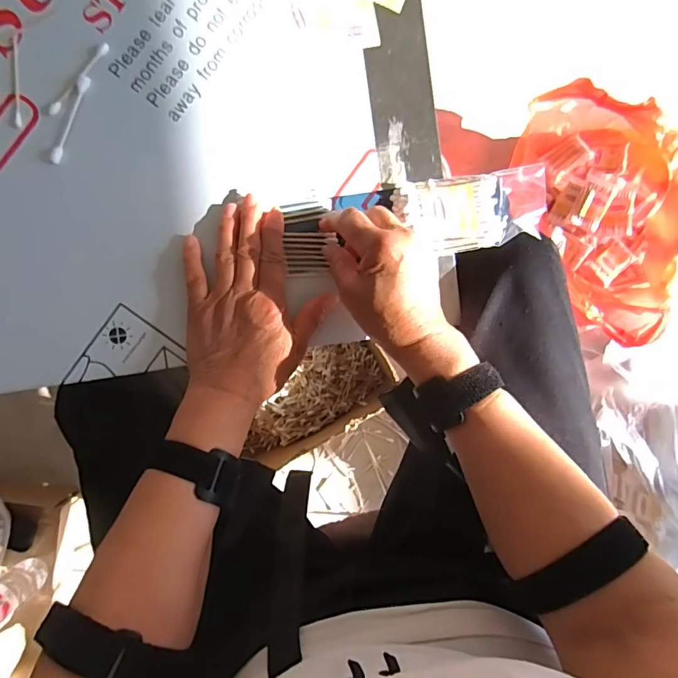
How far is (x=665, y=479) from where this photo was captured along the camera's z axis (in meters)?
0.636

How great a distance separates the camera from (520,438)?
0.285 m

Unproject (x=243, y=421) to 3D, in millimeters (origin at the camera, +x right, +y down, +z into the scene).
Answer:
(-71, 62, 337)

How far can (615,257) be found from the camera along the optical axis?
78.0cm

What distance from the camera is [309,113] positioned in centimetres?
38.4

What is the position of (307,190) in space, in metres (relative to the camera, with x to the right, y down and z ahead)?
(-0.027, -0.126, 0.383)

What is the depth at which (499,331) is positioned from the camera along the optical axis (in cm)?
36.7

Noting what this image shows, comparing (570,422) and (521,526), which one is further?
(570,422)

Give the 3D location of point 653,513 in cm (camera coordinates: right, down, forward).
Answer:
(47.6, 26.3, 68.0)

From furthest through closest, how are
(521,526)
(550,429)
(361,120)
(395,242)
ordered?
(361,120) > (550,429) > (395,242) > (521,526)

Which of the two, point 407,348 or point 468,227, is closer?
point 407,348

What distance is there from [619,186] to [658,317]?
0.250 m

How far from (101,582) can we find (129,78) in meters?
0.369

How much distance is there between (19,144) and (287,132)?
0.697ft

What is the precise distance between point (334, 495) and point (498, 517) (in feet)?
1.960

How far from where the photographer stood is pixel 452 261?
395mm

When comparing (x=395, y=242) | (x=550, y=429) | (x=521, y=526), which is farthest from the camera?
(x=550, y=429)

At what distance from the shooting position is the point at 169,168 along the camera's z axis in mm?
373

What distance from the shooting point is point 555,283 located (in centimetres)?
37.2

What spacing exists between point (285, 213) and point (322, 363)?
1.342ft

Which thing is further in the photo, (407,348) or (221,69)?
(221,69)

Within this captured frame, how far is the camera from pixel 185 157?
1.225 feet

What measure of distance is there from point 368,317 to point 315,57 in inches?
9.18
